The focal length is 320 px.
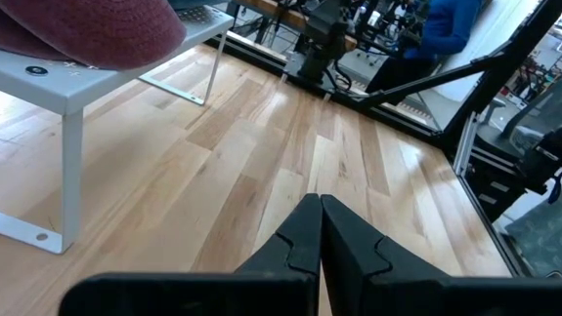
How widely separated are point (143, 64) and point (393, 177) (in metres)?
0.448

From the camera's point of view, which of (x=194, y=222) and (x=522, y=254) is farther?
(x=522, y=254)

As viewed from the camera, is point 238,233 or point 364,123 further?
point 364,123

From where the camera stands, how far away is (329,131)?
0.601m

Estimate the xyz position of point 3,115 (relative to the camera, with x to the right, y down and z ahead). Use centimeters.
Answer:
(-28.0, -4.3, 32.6)

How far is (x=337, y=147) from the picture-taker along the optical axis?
558mm

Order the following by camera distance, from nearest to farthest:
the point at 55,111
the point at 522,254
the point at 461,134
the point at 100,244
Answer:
the point at 55,111 < the point at 100,244 < the point at 461,134 < the point at 522,254

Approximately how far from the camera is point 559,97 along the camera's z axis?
2583 millimetres

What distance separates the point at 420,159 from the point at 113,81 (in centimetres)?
61.4

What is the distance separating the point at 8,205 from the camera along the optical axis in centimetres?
25.2

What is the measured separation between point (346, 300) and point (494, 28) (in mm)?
4082

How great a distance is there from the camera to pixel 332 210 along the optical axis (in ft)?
0.298

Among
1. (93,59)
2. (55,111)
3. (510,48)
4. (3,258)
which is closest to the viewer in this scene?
(55,111)

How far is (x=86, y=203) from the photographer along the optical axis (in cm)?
27.9

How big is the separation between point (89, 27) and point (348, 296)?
19.7cm

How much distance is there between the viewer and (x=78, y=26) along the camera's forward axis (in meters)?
0.178

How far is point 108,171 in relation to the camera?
319 millimetres

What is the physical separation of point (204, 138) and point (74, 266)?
0.226 m

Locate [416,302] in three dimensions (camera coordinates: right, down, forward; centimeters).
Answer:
(1.8, 1.9, 4.1)

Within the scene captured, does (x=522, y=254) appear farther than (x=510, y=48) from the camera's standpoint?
Yes

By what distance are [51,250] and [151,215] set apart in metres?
0.078

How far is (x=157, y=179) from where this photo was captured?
334mm

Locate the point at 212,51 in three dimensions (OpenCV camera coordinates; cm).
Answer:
(-15.2, -23.9, 71.2)
